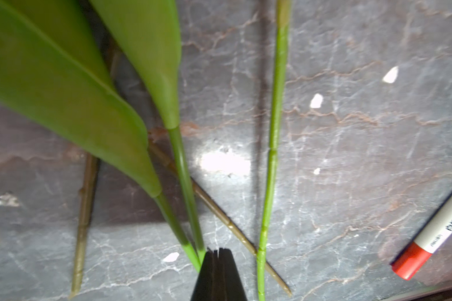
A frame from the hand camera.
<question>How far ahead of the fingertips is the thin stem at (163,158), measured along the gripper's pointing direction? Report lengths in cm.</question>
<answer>Estimated 1.6cm.</answer>
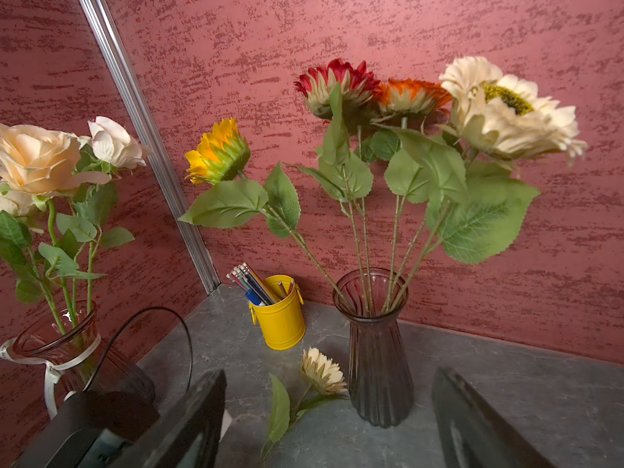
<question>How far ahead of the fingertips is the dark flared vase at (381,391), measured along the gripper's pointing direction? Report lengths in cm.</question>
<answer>Estimated 18.2cm.</answer>
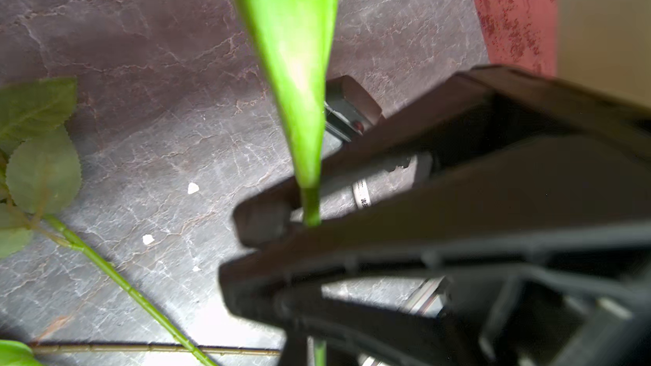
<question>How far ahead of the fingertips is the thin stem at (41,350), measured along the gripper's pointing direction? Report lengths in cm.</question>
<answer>Estimated 4.0cm.</answer>
